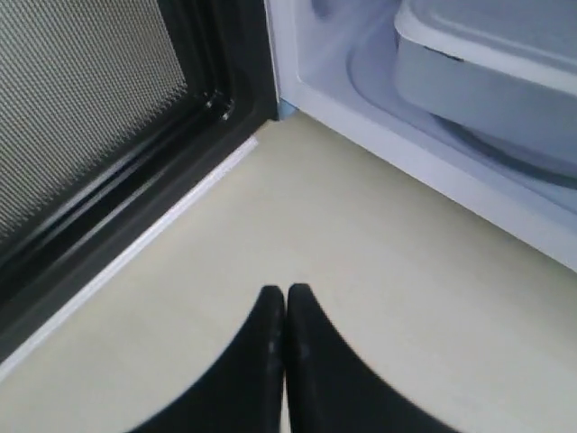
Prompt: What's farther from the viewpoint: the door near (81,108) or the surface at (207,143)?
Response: The surface at (207,143)

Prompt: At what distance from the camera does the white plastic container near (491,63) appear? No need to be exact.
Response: 23 centimeters

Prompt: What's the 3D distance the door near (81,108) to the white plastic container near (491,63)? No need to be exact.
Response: 21 centimeters

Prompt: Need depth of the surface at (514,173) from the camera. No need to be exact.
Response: 26 centimeters

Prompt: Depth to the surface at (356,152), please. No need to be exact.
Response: 35 centimeters

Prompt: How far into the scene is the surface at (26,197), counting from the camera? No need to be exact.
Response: 23 centimeters

